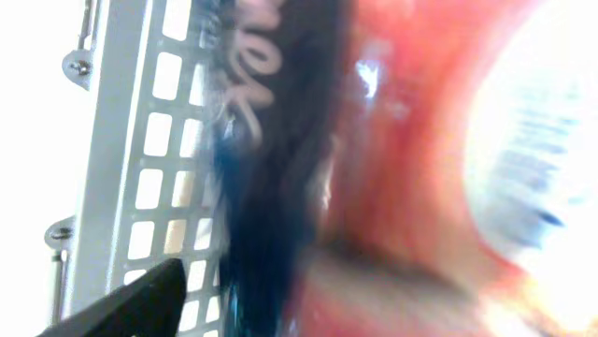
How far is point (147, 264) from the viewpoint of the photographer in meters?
0.216

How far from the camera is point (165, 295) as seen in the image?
0.082m
